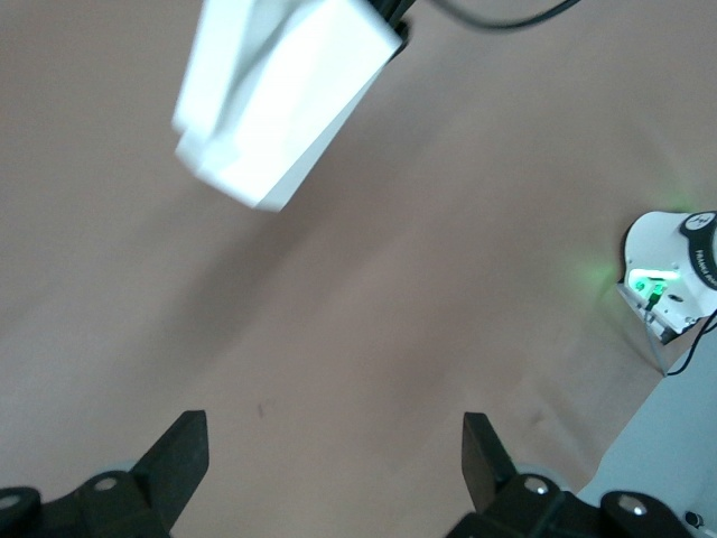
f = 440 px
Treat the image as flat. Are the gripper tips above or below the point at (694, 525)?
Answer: In the image, the gripper tips are above the point at (694, 525).
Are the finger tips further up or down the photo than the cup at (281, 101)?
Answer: The finger tips are further down in the photo.
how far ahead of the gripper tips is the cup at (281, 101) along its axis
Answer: Around 10.3 centimeters to go.
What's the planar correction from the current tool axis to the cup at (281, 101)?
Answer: Move 3.7 centimeters left and 15.5 centimeters up.
